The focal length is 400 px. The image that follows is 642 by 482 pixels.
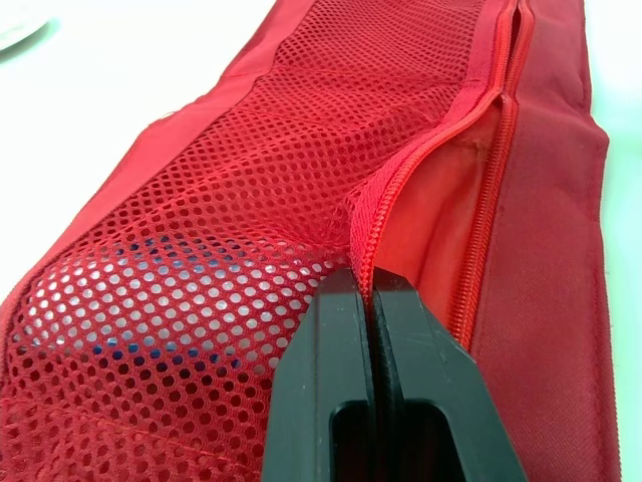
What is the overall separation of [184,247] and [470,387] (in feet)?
0.257

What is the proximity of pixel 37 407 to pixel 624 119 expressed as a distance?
210 millimetres

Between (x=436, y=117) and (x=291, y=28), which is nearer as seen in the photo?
(x=436, y=117)

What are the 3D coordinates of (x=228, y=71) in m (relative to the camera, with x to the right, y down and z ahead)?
(-0.047, -0.083, 0.193)

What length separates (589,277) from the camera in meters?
0.112

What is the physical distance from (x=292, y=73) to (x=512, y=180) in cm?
10.3

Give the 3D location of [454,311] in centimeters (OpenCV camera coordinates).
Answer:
(3.5, 1.9, 10.4)

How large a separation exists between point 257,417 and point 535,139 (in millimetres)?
127

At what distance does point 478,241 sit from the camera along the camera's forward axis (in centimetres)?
11.6

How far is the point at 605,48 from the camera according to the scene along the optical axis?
18.5 cm

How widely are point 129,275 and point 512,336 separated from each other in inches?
3.90

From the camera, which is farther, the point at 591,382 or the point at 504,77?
the point at 504,77

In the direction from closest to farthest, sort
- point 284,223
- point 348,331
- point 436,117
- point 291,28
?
1. point 348,331
2. point 284,223
3. point 436,117
4. point 291,28

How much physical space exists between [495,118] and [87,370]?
0.487 ft

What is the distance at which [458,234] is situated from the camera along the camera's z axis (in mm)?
118

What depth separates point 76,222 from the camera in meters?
0.122

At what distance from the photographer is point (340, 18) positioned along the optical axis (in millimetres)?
197

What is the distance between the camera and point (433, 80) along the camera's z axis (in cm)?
16.4

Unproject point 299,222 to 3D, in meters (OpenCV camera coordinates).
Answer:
(-0.007, -0.006, 0.116)

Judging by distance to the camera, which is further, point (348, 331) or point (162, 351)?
point (162, 351)

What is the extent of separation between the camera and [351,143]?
13.6 cm

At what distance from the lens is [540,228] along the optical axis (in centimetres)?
12.4

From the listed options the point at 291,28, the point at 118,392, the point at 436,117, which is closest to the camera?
the point at 118,392
